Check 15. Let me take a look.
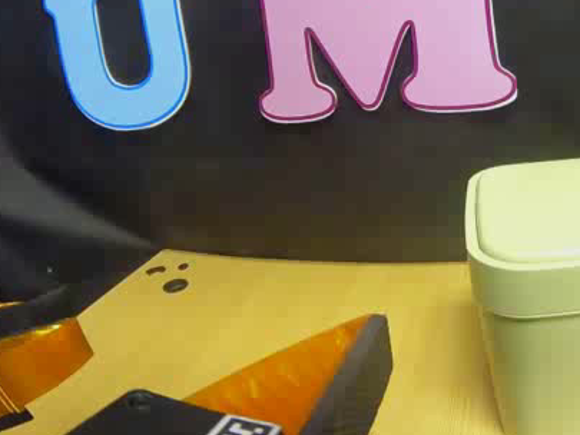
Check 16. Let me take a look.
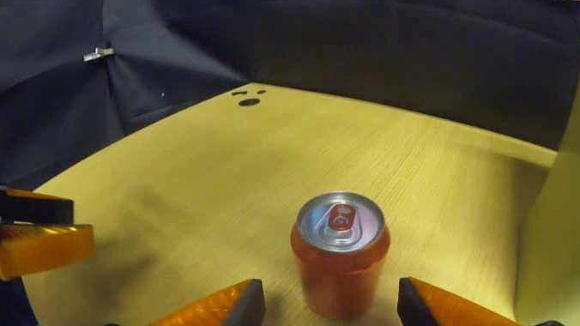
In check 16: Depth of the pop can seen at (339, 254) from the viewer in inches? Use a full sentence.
The depth of the pop can seen at (339, 254) is 5.4in.

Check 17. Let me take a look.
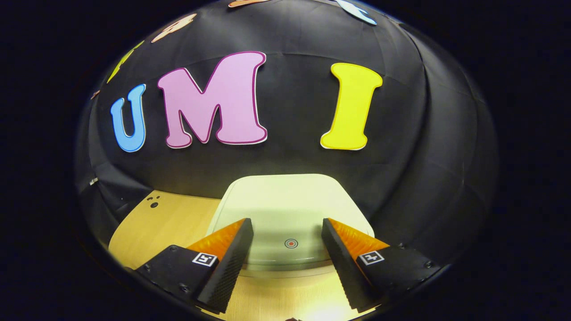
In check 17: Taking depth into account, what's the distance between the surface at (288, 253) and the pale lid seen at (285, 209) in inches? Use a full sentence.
The distance of the surface at (288, 253) from the pale lid seen at (285, 209) is about 3.0in.

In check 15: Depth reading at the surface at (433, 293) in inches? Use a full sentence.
The scene depth at the surface at (433, 293) is 27.4in.

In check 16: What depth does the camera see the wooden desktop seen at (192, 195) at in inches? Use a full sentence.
Relative to the camera, the wooden desktop seen at (192, 195) sits at a depth of 14.4in.

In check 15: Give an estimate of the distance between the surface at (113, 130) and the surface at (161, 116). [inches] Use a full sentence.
The distance of the surface at (113, 130) from the surface at (161, 116) is about 5.3in.

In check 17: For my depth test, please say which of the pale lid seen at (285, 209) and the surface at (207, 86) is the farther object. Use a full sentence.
Of the pale lid seen at (285, 209) and the surface at (207, 86), the one sitting further away is the surface at (207, 86).

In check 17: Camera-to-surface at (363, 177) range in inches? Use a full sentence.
Along the camera's viewing axis, the surface at (363, 177) is 19.8in out.

